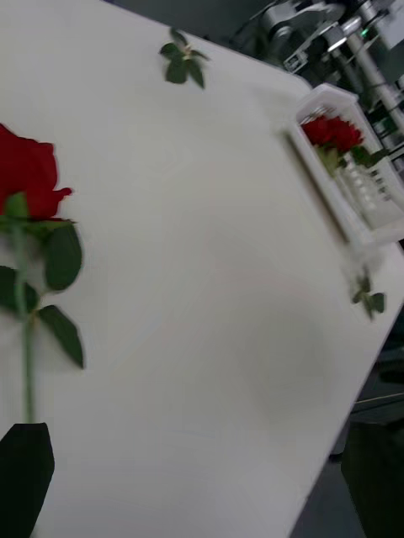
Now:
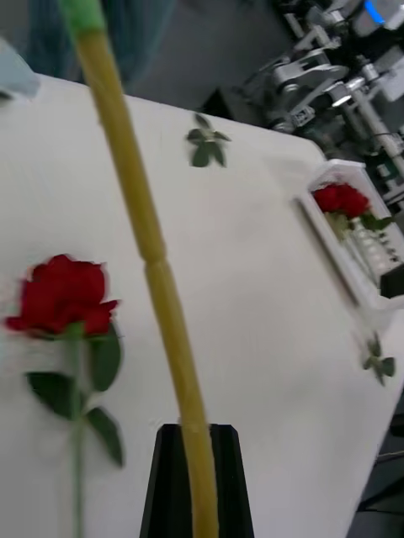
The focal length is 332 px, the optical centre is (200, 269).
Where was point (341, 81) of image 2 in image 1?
[336, 22]
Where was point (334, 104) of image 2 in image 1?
[329, 49]
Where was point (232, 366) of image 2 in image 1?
[210, 284]
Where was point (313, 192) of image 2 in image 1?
[302, 125]
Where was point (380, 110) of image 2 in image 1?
[377, 59]
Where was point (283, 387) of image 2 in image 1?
[265, 309]
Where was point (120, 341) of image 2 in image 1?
[81, 244]
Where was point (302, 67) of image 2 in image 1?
[295, 8]
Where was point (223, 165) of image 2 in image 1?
[202, 86]
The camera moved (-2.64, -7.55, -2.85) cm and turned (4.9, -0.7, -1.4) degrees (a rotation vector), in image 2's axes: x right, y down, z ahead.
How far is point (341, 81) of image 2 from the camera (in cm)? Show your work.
Match in image 1: (336, 22)
Lens distortion: too large to triangulate
Depth ≈ 202.0 cm
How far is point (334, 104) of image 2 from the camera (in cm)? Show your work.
Match in image 1: (329, 49)
Lens distortion: too large to triangulate
Depth ≈ 192.1 cm
